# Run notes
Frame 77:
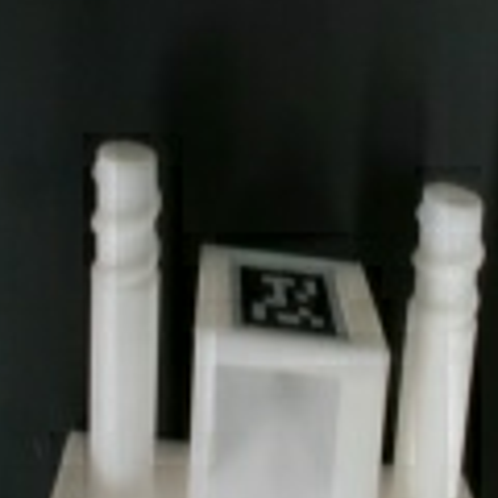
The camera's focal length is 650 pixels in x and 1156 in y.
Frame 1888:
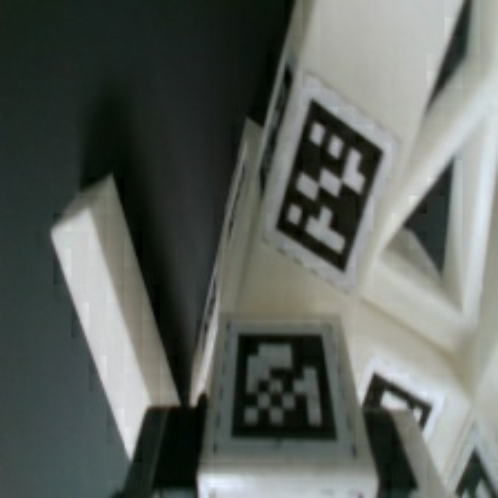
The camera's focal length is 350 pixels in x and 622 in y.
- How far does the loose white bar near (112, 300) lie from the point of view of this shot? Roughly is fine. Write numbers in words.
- seventeen centimetres
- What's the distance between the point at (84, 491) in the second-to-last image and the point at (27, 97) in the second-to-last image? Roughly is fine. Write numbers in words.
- five centimetres
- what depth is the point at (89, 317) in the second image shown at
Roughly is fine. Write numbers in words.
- seventeen centimetres
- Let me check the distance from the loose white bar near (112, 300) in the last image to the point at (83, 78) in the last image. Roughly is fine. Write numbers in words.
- seven centimetres
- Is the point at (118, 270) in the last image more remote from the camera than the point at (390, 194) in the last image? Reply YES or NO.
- YES
